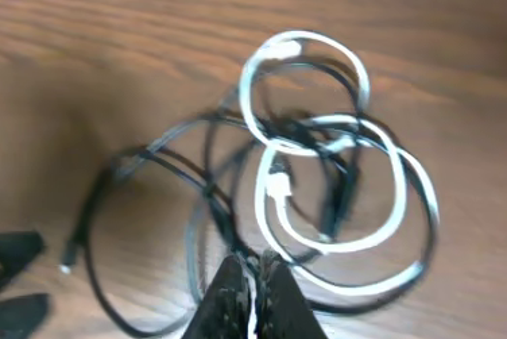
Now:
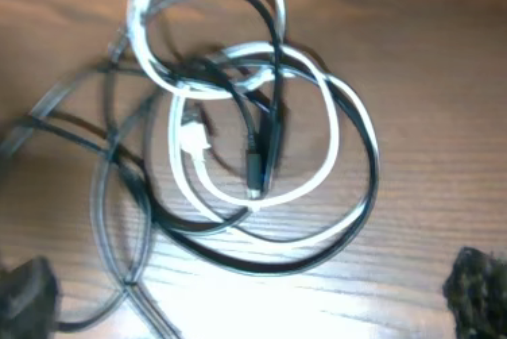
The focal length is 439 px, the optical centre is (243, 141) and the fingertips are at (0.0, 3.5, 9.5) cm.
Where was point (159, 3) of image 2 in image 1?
[264, 72]
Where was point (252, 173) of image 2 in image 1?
[325, 221]
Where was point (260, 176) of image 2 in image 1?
[331, 225]
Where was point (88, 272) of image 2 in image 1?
[168, 289]
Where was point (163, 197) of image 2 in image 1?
[244, 233]
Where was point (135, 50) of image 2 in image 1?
[242, 107]
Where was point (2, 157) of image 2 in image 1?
[115, 179]
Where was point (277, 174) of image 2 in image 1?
[345, 226]
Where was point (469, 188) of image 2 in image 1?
out of view
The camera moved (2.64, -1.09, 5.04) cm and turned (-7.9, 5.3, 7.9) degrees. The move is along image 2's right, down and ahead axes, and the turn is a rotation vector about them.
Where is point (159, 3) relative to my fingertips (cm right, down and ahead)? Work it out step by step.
Same point in image 1: (264, 72)
Lens distortion: small
Corrected for the turn = (264, 72) rotated by (7.9, -5.3, -7.9) degrees = (209, 9)
Shift in x = 209 - 159 = 50 px
Pixels from centre = 209 - 243 = -34 px
Depth = (focal length * move right - pixels from centre * move ahead) / shift = (439 * 2.64 - (-34) * 5.04) / 50 = (1158.96 - (-171.36)) / 50 = 1330.32 / 50 = 26.6 cm
Right of the camera = (x - centre x) * depth / focal length = (159 - 243) * 26.6 / 439 = -5.1 cm
Down from the camera = (y - centre y) * depth / focal length = (3 - 141) * 26.6 / 439 = -8.4 cm
Offset = (right, down, depth) - fingertips = (-5.1, -8.4, 26.6) - (0.0, 3.5, 9.5) = (-5.1, -11.9, 17.1) cm
Between the fingers? no
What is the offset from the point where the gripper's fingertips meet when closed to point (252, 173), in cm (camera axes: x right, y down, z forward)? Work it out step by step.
Same point in image 1: (325, 221)
Lens distortion: small
Corrected for the turn = (325, 221) rotated by (7.9, -5.3, -7.9) degrees = (289, 150)
Shift in x = 289 - 252 = 37 px
Pixels from centre = 289 - 243 = 46 px
Depth = (focal length * move right - pixels from centre * move ahead) / shift = (439 * 2.64 - 46 * 5.04) / 37 = (1158.96 - 231.84) / 37 = 927.12 / 37 = 25.1 cm
Right of the camera = (x - centre x) * depth / focal length = (252 - 243) * 25.1 / 439 = 0.5 cm
Down from the camera = (y - centre y) * depth / focal length = (173 - 141) * 25.1 / 439 = 1.8 cm
Offset = (right, down, depth) - fingertips = (0.5, 1.8, 25.1) - (0.0, 3.5, 9.5) = (0.5, -1.7, 15.6) cm
Between the fingers? no
